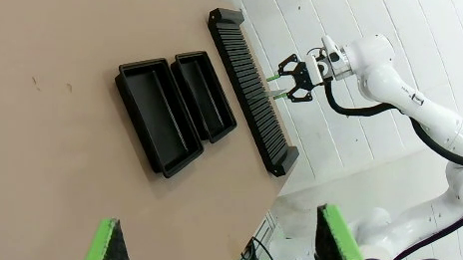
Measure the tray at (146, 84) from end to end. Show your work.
Physical span ~ 18.9 cm
Edges: (137, 63), (182, 168)
Apparent span = sqrt((182 - 137)**2 + (168 - 63)**2) = 114 px
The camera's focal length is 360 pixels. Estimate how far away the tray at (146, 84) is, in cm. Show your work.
Distance from the camera = focal length * physical span / apparent span = 360 * 18.9 / 114 = 59.7 cm
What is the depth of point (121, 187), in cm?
48.7
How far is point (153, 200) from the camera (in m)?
0.537
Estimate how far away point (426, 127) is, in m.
0.826
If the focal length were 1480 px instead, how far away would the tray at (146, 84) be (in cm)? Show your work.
Distance from the camera = focal length * physical span / apparent span = 1480 * 18.9 / 114 = 245.4 cm
